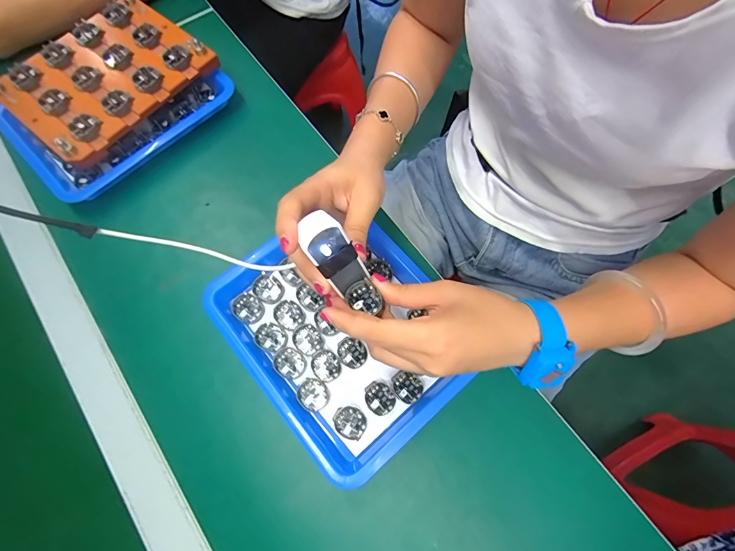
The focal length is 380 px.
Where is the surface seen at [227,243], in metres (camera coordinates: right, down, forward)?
(-0.142, -0.033, 0.383)

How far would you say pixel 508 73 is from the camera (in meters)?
0.260

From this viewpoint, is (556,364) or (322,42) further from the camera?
(322,42)

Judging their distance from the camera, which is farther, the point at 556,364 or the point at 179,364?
the point at 179,364

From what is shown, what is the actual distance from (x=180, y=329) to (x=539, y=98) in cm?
36.1

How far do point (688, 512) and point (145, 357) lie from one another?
0.843m

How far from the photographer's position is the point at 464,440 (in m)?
0.338

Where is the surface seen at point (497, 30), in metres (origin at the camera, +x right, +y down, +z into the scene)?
(0.086, -0.163, 0.247)

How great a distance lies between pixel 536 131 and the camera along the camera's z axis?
0.904 feet

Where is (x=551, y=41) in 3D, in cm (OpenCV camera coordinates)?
(11.1, -14.1, 22.4)

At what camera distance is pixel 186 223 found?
38.9cm

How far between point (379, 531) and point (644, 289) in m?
0.288

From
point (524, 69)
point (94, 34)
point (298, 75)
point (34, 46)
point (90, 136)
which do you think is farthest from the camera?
point (298, 75)

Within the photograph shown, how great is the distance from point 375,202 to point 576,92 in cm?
14.7

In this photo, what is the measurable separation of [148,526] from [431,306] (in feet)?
0.952

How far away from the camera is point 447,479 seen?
1.058 feet

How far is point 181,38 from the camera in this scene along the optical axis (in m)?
0.415

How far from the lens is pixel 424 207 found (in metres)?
0.490

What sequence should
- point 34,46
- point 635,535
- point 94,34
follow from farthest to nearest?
point 34,46
point 94,34
point 635,535

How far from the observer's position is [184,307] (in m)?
0.369

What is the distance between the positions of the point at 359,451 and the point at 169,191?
1.083 ft

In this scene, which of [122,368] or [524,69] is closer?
[524,69]

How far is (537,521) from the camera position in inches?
12.64
